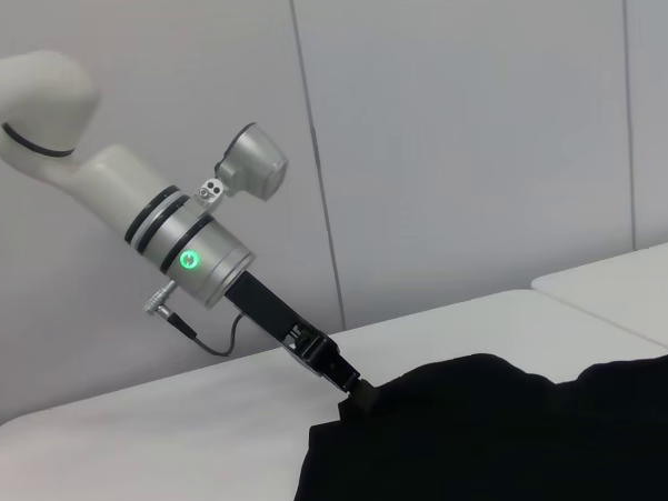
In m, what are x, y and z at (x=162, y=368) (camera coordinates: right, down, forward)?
(-0.190, 0.131, 0.751)

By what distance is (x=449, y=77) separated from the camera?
75.1 cm

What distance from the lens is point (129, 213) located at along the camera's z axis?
450mm

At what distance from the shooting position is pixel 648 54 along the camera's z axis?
0.80 meters

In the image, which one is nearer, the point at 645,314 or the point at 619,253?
the point at 645,314

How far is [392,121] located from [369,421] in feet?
1.19

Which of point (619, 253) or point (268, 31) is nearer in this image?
point (268, 31)

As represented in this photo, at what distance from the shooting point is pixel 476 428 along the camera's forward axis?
1.586 ft

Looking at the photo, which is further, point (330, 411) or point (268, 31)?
point (268, 31)

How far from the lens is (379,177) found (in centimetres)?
76.3

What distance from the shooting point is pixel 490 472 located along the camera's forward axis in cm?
43.3

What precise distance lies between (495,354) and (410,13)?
1.224 ft

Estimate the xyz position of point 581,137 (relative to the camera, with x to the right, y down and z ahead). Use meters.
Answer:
(0.295, -0.135, 0.806)

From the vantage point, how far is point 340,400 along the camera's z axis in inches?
22.69

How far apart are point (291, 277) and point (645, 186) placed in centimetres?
45.5

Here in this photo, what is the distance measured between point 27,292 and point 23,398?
0.12m

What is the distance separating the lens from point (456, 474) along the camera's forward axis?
437 millimetres
